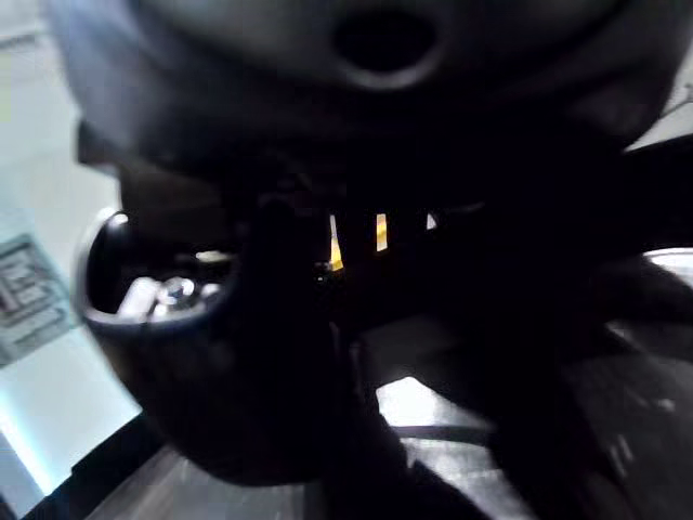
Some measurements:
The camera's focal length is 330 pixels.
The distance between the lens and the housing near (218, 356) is 45 mm.
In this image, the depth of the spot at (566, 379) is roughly 84 mm.
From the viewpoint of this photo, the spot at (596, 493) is 69 mm away.
